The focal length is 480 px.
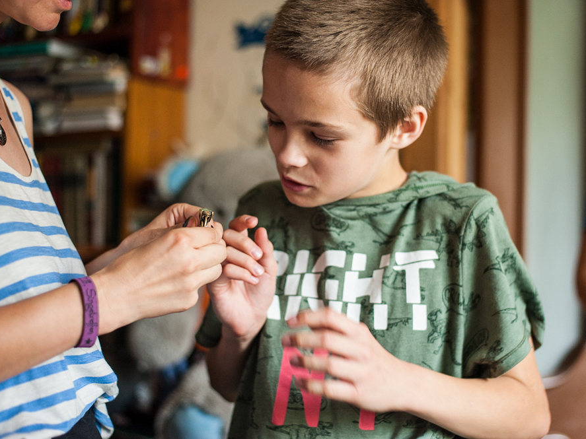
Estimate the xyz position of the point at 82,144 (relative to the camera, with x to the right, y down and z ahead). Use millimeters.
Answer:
(-887, -317, 2024)

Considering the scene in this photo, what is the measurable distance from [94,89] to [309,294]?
151cm

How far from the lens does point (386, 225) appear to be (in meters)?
0.79

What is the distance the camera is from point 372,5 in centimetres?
73

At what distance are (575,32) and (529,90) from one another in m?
0.41

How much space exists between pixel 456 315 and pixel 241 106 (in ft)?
5.05

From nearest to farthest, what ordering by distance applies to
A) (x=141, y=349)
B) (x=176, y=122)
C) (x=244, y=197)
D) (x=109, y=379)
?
(x=109, y=379), (x=244, y=197), (x=141, y=349), (x=176, y=122)

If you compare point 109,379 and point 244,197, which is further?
point 244,197

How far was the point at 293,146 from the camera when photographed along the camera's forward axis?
0.71 meters

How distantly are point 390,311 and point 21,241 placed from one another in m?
0.50

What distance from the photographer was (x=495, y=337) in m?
0.65

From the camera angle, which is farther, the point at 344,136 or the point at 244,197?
the point at 244,197

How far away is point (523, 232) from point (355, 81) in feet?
4.09

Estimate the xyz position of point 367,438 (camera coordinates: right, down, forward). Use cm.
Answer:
(11, 32, 69)

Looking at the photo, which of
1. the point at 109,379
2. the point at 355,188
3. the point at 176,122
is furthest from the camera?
the point at 176,122

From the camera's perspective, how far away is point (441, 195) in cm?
77

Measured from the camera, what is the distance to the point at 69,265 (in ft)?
2.08

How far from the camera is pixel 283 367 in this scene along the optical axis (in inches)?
30.0

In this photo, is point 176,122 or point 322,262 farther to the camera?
point 176,122

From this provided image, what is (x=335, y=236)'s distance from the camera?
2.59 ft

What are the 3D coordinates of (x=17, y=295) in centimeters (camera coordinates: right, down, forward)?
(-30, 8, 53)

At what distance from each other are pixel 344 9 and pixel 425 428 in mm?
626

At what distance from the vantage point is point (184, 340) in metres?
1.62
